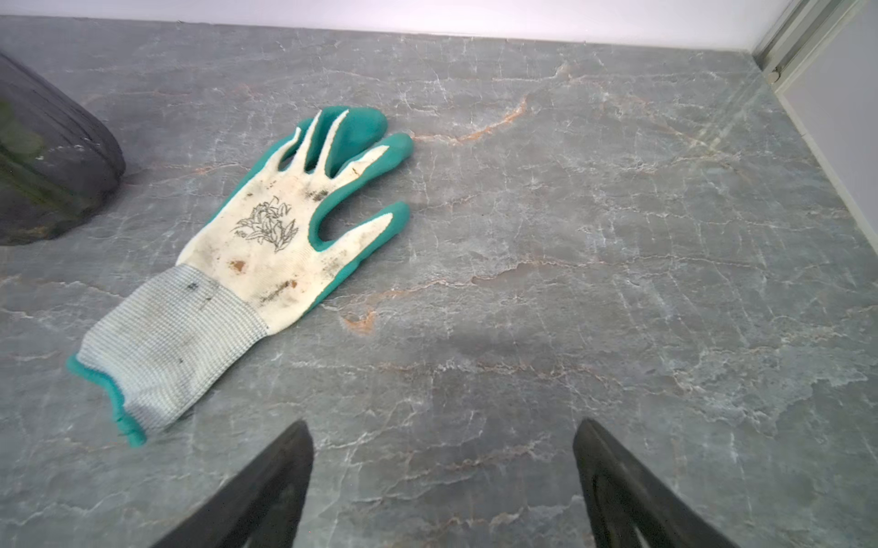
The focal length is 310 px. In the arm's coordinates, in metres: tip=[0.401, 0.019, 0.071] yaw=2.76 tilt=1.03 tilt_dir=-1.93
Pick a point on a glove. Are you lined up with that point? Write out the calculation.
Glove: at (257, 269)
Going straight down, the gripper lands at: (446, 453)
Offset right in the picture ~ -0.109 m
Offset up in the picture ~ 0.083 m
Picture right, in the arm's axes = (cos(yaw), sin(yaw)) = (cos(2.76), sin(2.76)) = (-0.928, 0.372)
Picture up, in the arm's axes = (-sin(yaw), cos(yaw)) = (-0.372, -0.928)
Move = offset right * picture right + offset up * picture up = -0.109 * (-0.928, 0.372) + 0.083 * (-0.372, -0.928) = (0.070, -0.118) m
Target = tip + move = (0.401, 0.019) + (0.070, -0.118) = (0.471, -0.099) m
Distance to move = sqrt(0.070**2 + (-0.118)**2) = 0.137 m
Lined up (within 0.02 m)? 0.137 >= 0.02, so no
